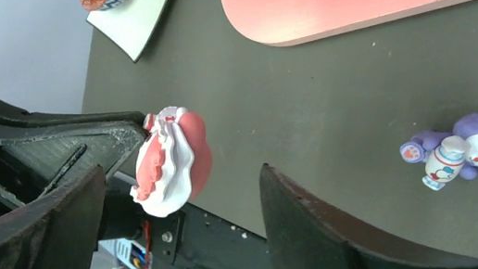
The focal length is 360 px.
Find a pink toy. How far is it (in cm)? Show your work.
Position in the image: (174, 163)
Endpoints: (163, 217), (185, 108)
Apparent size = sqrt((185 - 163)^2 + (217 - 108)^2) = 111 px
Physical size ≈ 5.5 cm
Depth = focal length * physical size / apparent size = 360 * 5.5 / 111 = 17.8 cm
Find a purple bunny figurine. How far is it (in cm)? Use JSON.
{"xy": [458, 153], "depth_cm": 21.1}
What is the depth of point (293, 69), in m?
0.352
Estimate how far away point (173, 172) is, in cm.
16.8
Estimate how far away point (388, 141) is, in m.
0.281
